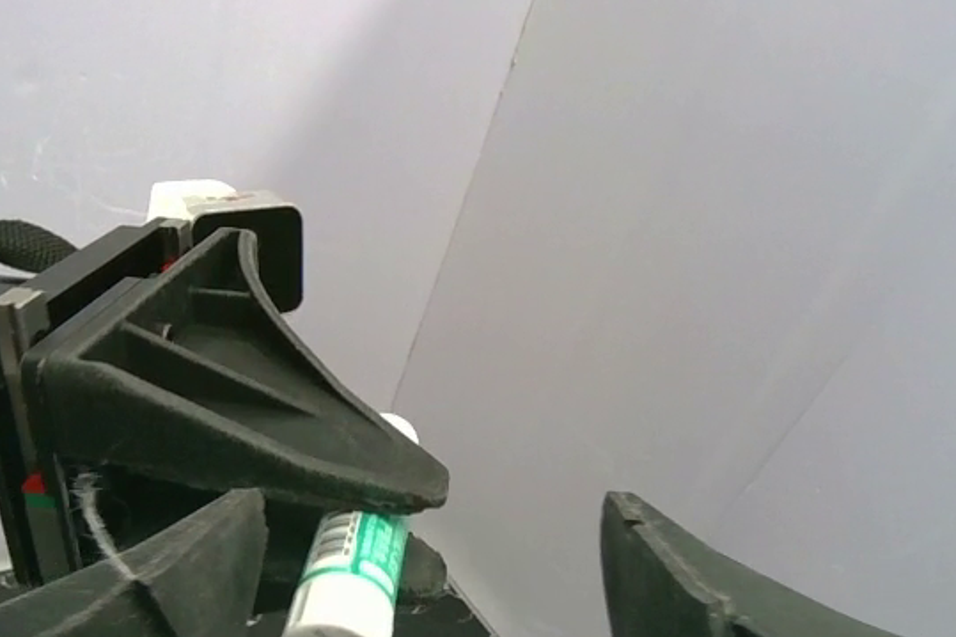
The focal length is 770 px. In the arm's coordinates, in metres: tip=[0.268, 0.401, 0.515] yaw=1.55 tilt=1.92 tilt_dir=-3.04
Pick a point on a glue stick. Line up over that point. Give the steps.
Glue stick: pixel (337, 630)
Spot straight below the gripper: (407, 558)
Gap right in the picture ≈ -0.012 m
Gap up in the picture ≈ -0.023 m
Picture right, in the arm's axes = (cos(yaw), sin(yaw)) = (cos(1.55), sin(1.55)) = (0.021, 1.000)
Picture up, in the arm's axes = (-sin(yaw), cos(yaw)) = (-1.000, 0.021)
Move = gap right × picture right + gap up × picture up = -0.012 × (0.021, 1.000) + (-0.023) × (-1.000, 0.021) = (0.023, -0.012) m
Goal = tip + move = (0.268, 0.401) + (0.023, -0.012) = (0.291, 0.389) m
Distance to move = √(0.023² + (-0.012)²) = 0.026 m
Lined up before the move (within 0.02 m)? 0.026 ≥ 0.02, so no
